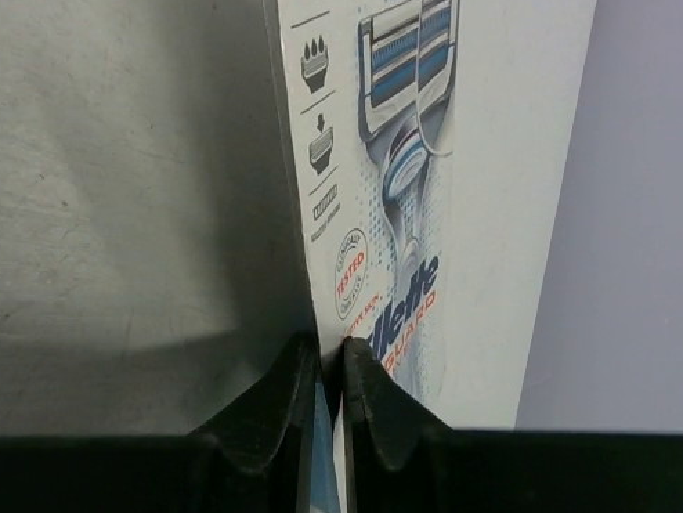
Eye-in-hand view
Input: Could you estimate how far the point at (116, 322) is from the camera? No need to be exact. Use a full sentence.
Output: The point at (116, 322) lies at roughly 0.12 meters from the camera.
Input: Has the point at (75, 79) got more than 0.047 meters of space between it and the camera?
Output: yes
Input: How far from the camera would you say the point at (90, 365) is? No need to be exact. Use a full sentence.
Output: The z-distance from the camera to the point at (90, 365) is 0.11 meters.
